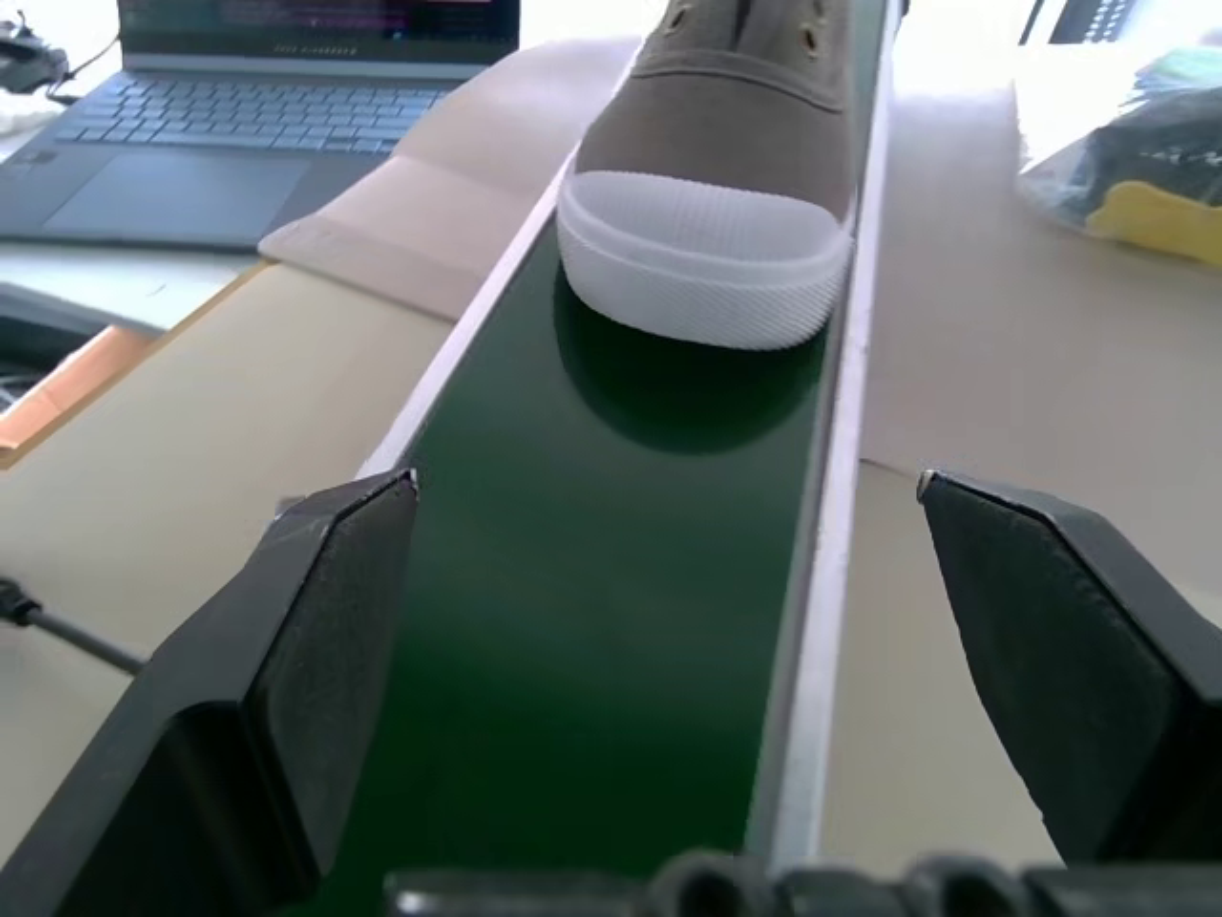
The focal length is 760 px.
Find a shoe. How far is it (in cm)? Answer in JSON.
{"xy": [707, 205], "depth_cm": 15.0}
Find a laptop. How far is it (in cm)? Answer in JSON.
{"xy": [243, 109], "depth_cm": 55.8}
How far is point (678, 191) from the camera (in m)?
0.151
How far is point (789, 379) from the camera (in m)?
0.162
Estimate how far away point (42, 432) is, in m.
0.243
